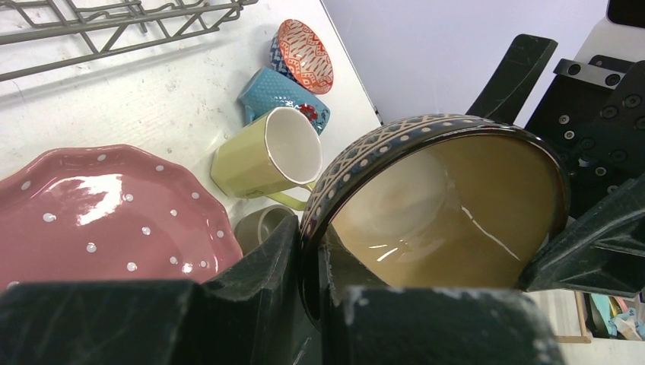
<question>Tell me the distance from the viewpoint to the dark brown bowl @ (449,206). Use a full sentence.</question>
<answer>Judging by eye, the dark brown bowl @ (449,206) is 0.159 m from the camera.</answer>
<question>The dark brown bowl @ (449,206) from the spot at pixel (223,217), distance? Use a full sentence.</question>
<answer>The dark brown bowl @ (449,206) and the spot at pixel (223,217) are 0.226 m apart.</answer>
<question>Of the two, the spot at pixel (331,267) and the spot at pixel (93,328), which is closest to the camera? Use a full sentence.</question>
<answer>Between the spot at pixel (93,328) and the spot at pixel (331,267), the nearer to the camera turns out to be the spot at pixel (93,328).</answer>
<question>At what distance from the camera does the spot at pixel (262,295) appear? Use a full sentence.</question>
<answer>The camera is separated from the spot at pixel (262,295) by 0.062 m.</answer>
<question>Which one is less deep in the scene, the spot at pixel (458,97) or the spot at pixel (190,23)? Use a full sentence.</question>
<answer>Between the spot at pixel (458,97) and the spot at pixel (190,23), the one that comes first in depth is the spot at pixel (190,23).</answer>
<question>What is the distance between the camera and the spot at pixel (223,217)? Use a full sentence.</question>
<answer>From where the picture was taken, the spot at pixel (223,217) is about 0.320 m away.</answer>
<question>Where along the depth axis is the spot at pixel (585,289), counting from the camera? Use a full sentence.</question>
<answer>The camera sees the spot at pixel (585,289) at a depth of 0.151 m.</answer>
